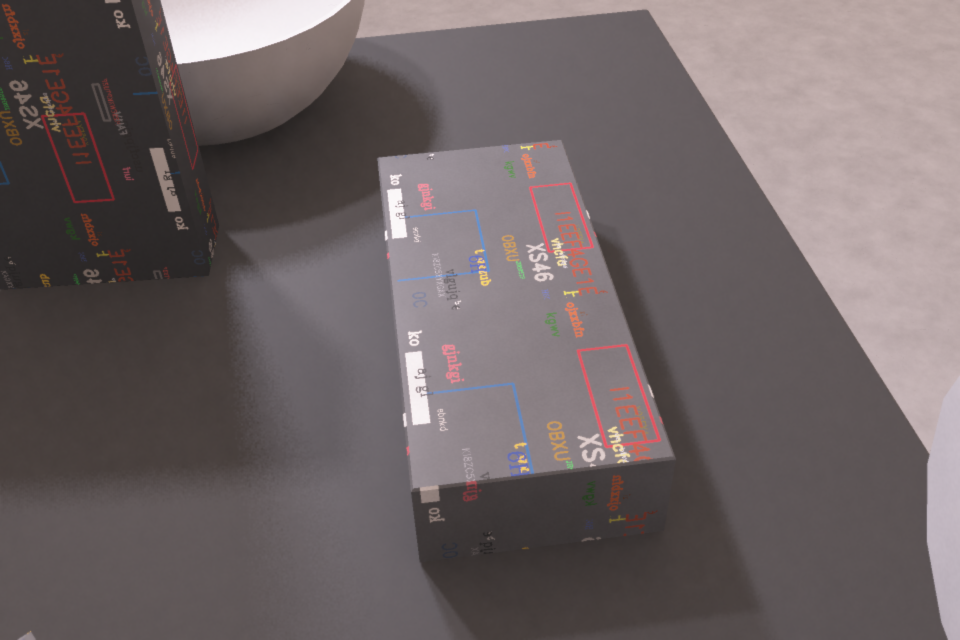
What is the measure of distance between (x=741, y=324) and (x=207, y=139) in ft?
0.913

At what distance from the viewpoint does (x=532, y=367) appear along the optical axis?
1.137 ft

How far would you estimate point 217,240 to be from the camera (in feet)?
1.545

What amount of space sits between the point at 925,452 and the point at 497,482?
0.551 feet

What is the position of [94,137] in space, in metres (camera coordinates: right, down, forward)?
(-0.156, -0.074, 0.398)

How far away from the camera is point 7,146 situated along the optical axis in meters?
0.398

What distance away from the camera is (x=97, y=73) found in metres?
0.380

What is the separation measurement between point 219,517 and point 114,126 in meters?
0.163

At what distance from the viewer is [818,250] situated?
1800mm

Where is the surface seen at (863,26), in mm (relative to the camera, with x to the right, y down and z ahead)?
(943, -722, 2427)

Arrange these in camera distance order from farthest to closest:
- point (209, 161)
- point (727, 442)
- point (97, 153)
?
1. point (209, 161)
2. point (97, 153)
3. point (727, 442)

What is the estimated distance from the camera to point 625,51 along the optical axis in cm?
59.6

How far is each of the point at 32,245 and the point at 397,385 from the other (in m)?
0.176

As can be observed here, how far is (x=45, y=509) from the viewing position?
1.173 ft

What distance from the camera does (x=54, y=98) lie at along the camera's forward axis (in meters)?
0.385

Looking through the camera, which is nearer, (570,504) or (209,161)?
(570,504)

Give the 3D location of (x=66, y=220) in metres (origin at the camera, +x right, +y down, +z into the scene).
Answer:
(-0.178, -0.043, 0.425)

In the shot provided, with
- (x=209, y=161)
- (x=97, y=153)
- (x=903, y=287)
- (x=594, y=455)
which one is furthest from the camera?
(x=903, y=287)

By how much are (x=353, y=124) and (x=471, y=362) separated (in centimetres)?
24.0

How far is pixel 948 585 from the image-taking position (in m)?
0.179

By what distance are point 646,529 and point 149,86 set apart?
0.252 metres

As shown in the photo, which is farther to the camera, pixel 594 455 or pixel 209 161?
pixel 209 161

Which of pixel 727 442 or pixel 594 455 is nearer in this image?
pixel 594 455
